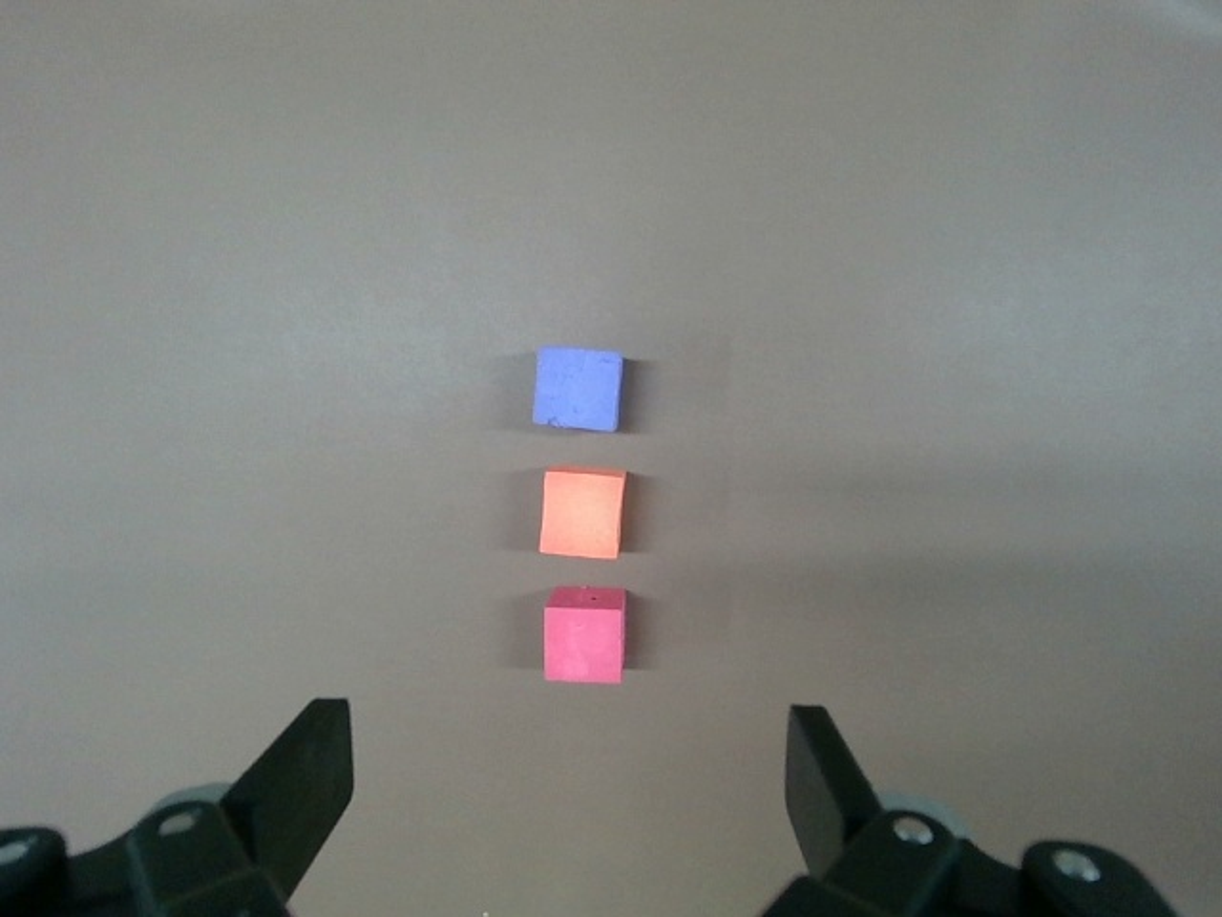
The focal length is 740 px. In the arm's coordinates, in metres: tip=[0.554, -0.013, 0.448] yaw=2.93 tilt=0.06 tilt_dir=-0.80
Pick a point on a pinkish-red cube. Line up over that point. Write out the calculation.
Pinkish-red cube: at (587, 637)
Spot straight below the gripper: (633, 511)
Gap right in the picture: about -0.035 m
Gap up in the picture: about -0.090 m
Picture right, in the arm's axes = (cos(yaw), sin(yaw)) = (cos(2.93), sin(2.93)) = (-0.978, 0.210)
Picture up, in the arm's axes = (-sin(yaw), cos(yaw)) = (-0.210, -0.978)
Move = gap right * picture right + gap up * picture up = -0.035 * (-0.978, 0.210) + (-0.090) * (-0.210, -0.978) = (0.053, 0.081) m
New position = tip + move = (0.554, -0.013) + (0.053, 0.081) = (0.607, 0.068) m
Length of the move = sqrt(0.053^2 + 0.081^2) = 0.097 m
Lined up before the move (within 0.02 m)? 0.097 >= 0.02, so no
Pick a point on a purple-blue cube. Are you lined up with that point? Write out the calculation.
Purple-blue cube: at (577, 388)
Spot straight below the gripper: (633, 511)
Gap right in the picture: about -0.038 m
Gap up in the picture: about 0.099 m
Picture right, in the arm's axes = (cos(yaw), sin(yaw)) = (cos(2.93), sin(2.93)) = (-0.978, 0.210)
Picture up, in the arm's axes = (-sin(yaw), cos(yaw)) = (-0.210, -0.978)
Move = gap right * picture right + gap up * picture up = -0.038 * (-0.978, 0.210) + 0.099 * (-0.210, -0.978) = (0.016, -0.105) m
New position = tip + move = (0.554, -0.013) + (0.016, -0.105) = (0.570, -0.118) m
Length of the move = sqrt(0.016^2 + (-0.105)^2) = 0.106 m
Lined up (within 0.02 m)? 0.106 >= 0.02, so no
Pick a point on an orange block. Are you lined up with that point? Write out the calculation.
Orange block: at (583, 512)
Spot straight below the gripper: (633, 511)
Gap right in the picture: about -0.036 m
Gap up in the picture: about 0.006 m
Picture right, in the arm's axes = (cos(yaw), sin(yaw)) = (cos(2.93), sin(2.93)) = (-0.978, 0.210)
Picture up, in the arm's axes = (-sin(yaw), cos(yaw)) = (-0.210, -0.978)
Move = gap right * picture right + gap up * picture up = -0.036 * (-0.978, 0.210) + 0.006 * (-0.210, -0.978) = (0.034, -0.013) m
New position = tip + move = (0.554, -0.013) + (0.034, -0.013) = (0.588, -0.026) m
Length of the move = sqrt(0.034^2 + (-0.013)^2) = 0.036 m
Lined up (within 0.02 m)? 0.036 >= 0.02, so no
